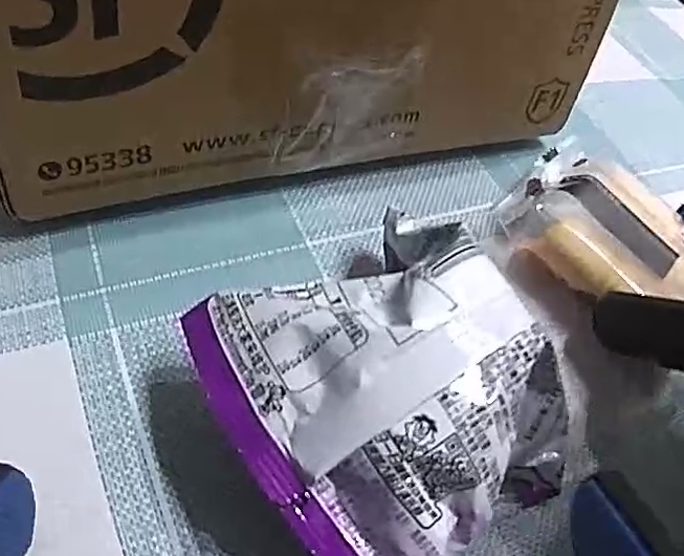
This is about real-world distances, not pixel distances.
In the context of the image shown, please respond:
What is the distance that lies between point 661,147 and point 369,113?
0.19 meters

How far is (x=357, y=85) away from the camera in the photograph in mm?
217

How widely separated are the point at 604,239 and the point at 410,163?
0.347 feet

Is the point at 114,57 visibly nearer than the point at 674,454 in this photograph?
Yes

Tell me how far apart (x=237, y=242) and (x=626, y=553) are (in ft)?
0.57

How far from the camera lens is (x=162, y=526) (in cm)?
16.7

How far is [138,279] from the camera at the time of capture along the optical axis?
0.708 ft

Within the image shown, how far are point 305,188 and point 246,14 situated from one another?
9.0 cm

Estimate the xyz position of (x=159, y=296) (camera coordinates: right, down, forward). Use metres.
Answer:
(-0.062, 0.006, 0.213)

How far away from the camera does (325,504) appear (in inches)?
5.42

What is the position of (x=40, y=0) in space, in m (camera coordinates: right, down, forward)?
(-0.077, -0.073, 0.144)

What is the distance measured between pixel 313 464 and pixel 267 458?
11 millimetres

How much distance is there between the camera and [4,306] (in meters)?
0.20

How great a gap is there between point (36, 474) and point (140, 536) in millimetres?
37

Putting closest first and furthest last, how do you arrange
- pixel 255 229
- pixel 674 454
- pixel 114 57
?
1. pixel 114 57
2. pixel 674 454
3. pixel 255 229

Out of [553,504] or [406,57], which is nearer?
[553,504]

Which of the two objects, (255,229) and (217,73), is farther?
(255,229)

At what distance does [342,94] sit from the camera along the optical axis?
0.22m

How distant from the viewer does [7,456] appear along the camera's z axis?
169 mm

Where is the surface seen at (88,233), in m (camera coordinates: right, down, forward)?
(-0.093, -0.017, 0.224)

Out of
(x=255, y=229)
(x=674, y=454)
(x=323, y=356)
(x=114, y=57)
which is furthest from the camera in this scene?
(x=255, y=229)

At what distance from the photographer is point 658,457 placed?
0.646 ft

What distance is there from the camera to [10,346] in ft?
0.63
